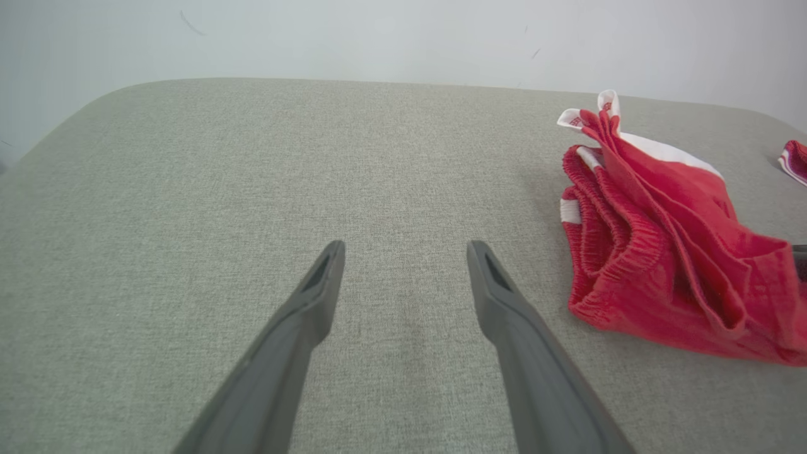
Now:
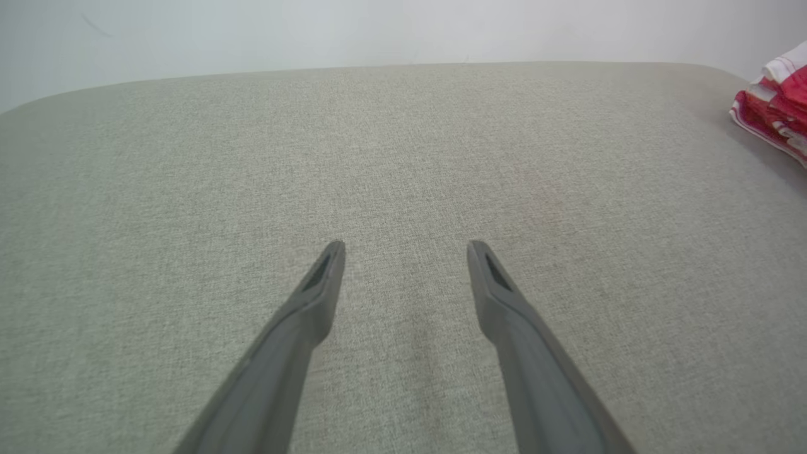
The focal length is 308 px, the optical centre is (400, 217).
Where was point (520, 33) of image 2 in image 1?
[574, 64]
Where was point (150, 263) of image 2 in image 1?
[253, 232]
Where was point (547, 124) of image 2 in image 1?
hidden
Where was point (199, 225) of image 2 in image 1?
[293, 206]
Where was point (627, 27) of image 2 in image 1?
[681, 67]
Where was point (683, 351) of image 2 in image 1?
[714, 370]
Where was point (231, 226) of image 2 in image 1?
[319, 210]
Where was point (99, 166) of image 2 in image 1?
[205, 147]
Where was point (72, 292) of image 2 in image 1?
[187, 248]
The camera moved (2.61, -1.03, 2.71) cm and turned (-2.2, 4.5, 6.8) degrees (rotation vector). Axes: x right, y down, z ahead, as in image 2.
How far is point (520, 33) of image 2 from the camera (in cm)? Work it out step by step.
In image 1: (574, 64)
Lens distortion: small
Without the rotation = (574, 64) rotated by (2.2, -4.5, -6.8) degrees = (527, 37)
Shift in x = 527 - 520 = 7 px, too small to triangulate
Depth: about 53.0 cm
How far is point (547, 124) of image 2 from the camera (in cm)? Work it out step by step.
In image 1: hidden, so can't triangulate
Depth: about 26.1 cm
